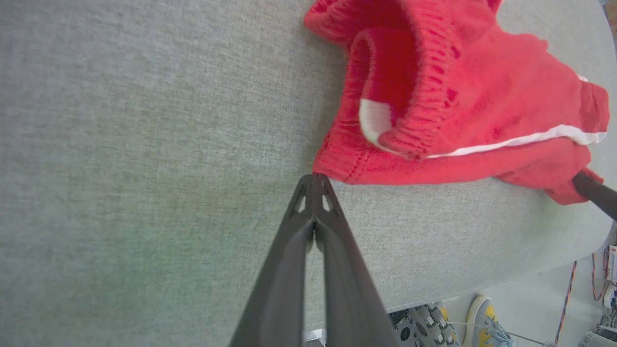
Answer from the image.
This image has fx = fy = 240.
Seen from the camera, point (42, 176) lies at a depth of 7.7 cm.
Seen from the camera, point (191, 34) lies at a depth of 9.1 cm.
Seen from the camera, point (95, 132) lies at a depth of 8.2 cm.
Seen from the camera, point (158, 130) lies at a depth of 9.0 cm.
